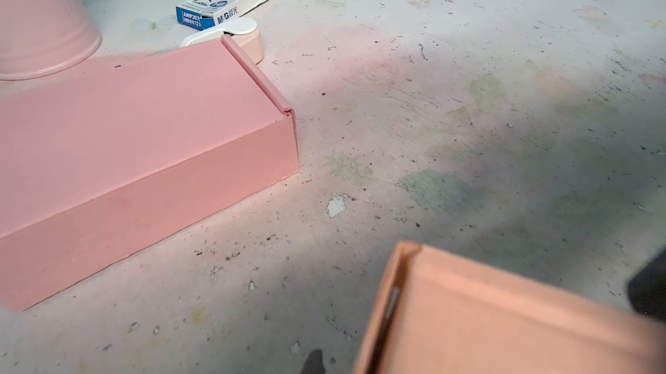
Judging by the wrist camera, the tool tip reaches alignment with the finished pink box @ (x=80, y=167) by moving up.
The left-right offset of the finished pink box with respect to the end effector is 5.0 in to the left.
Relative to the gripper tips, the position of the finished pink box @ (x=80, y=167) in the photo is higher.
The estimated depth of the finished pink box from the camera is 5.9 in.
